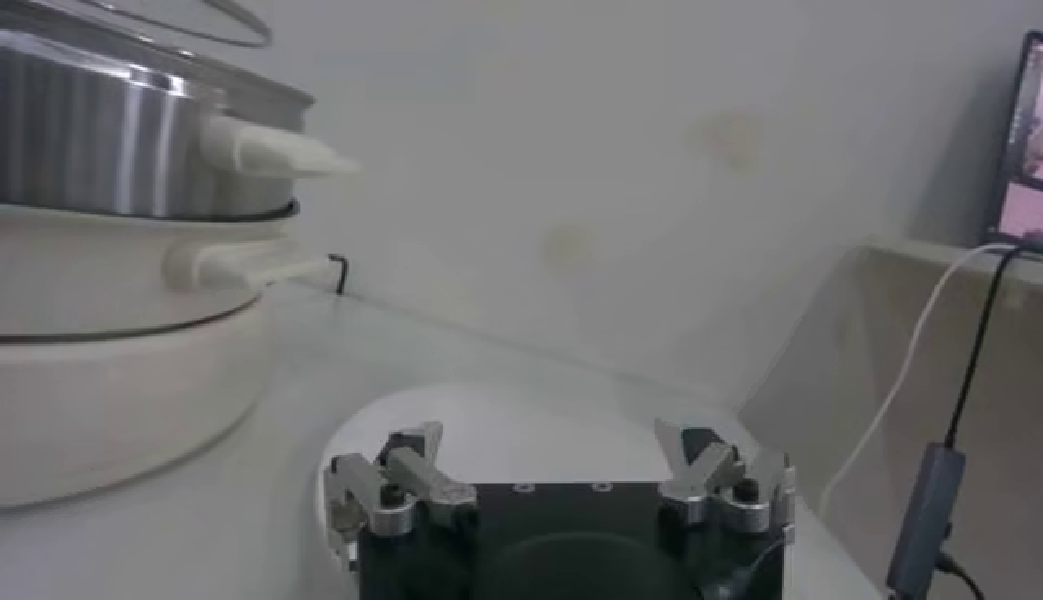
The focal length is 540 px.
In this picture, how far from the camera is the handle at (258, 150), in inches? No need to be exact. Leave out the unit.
10
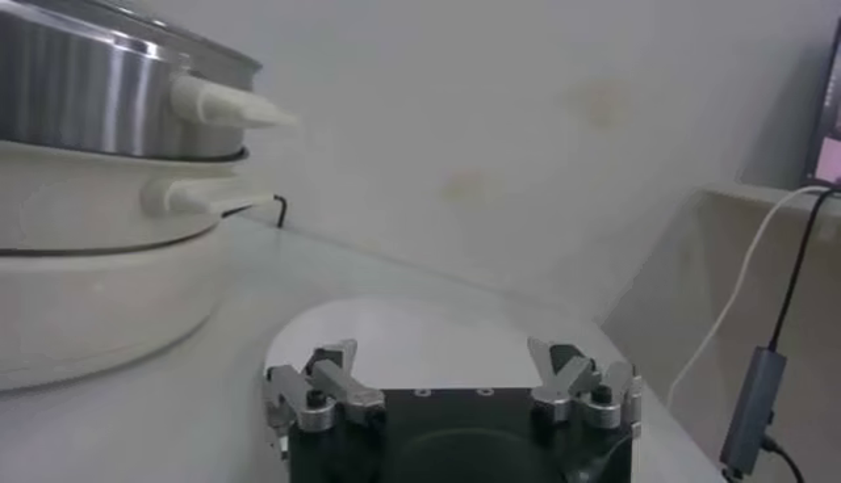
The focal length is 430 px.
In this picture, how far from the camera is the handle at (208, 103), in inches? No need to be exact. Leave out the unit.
10
